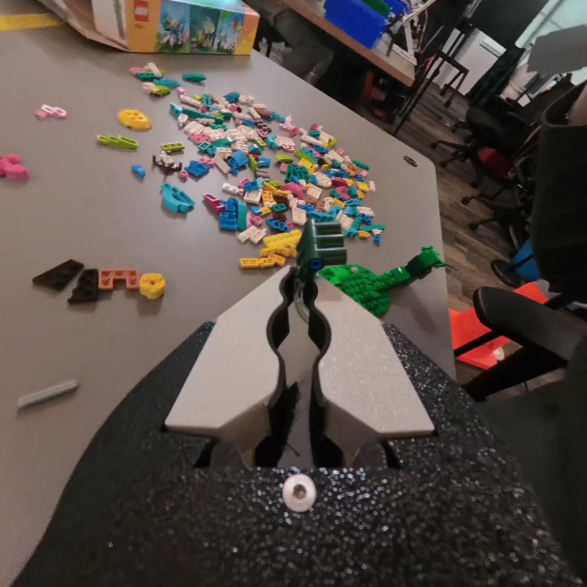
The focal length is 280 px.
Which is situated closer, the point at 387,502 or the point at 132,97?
the point at 387,502

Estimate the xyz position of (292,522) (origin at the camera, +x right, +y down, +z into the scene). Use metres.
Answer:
(0.000, 0.038, 0.046)

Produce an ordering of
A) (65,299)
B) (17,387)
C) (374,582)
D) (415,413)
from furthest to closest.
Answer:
(65,299) → (17,387) → (415,413) → (374,582)

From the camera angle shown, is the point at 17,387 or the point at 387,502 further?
the point at 17,387

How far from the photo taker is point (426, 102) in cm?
435.8

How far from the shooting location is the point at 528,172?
2.118 meters

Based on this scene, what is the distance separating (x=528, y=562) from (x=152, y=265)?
0.776 feet

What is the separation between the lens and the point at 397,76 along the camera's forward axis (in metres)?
1.397

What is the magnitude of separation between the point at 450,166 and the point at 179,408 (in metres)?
3.654

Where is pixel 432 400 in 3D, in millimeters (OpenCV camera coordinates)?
(35, 27, 70)

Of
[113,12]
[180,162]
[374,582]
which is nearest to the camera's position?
[374,582]

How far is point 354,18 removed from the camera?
1302 millimetres

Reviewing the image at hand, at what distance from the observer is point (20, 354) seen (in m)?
0.156

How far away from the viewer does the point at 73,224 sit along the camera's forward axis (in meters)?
0.212

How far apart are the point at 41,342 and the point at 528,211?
10.006 ft

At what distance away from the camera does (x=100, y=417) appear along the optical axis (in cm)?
15.3

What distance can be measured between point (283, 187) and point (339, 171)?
12.4 cm

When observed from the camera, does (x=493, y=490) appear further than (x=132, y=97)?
No

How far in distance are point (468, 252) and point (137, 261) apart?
7.589 feet

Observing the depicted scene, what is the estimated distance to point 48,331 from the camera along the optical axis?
0.167m

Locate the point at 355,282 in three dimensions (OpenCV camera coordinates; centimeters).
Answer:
(6.3, -1.1, 28.0)

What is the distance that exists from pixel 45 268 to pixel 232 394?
193 millimetres

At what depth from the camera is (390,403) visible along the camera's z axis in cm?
6.9
